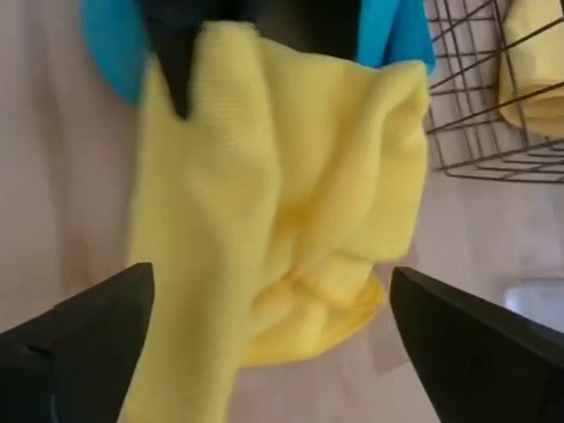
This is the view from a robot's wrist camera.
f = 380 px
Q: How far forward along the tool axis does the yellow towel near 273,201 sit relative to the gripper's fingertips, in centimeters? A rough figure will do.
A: That'd be 3 cm.
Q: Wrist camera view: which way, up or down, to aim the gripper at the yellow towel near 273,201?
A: Needs to go up.
